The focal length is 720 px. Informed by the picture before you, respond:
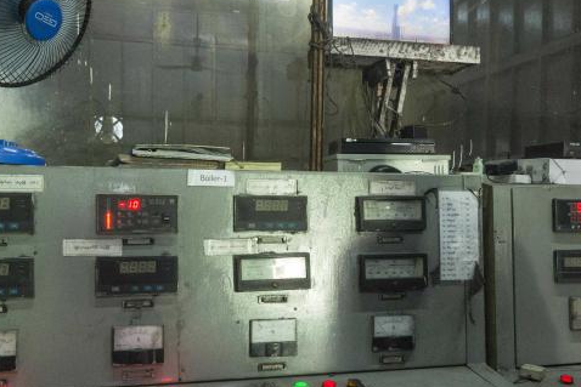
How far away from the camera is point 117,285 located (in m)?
1.55

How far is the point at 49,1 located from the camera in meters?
1.62

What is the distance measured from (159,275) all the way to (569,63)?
211 centimetres

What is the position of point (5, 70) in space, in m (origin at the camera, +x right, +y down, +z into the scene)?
(-0.63, -0.27, 1.68)

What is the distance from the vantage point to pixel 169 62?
254 cm

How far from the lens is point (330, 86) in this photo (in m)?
2.67

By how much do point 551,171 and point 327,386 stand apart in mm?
900

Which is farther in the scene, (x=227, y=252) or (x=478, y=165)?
(x=478, y=165)

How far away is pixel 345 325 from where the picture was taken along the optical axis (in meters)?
1.66

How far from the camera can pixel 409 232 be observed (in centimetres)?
171

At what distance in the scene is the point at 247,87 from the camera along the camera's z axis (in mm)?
2598

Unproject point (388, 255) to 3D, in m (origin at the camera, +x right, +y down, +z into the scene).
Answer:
(0.23, 0.15, 1.69)

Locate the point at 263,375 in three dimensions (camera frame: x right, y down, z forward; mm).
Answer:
(-60, 409, 1601)

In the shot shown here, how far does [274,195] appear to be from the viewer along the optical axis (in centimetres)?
164

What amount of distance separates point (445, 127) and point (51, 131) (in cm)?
144

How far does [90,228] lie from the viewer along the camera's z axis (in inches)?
61.2

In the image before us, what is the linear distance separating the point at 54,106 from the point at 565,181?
1.63 m

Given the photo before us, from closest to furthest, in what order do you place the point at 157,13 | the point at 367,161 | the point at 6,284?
the point at 6,284 → the point at 367,161 → the point at 157,13

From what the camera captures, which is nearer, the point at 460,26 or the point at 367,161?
the point at 367,161

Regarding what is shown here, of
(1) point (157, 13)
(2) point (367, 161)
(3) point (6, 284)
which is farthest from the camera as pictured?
(1) point (157, 13)

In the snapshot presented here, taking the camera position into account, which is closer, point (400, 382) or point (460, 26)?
point (400, 382)

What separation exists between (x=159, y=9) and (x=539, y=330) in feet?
5.39

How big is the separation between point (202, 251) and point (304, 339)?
0.31m
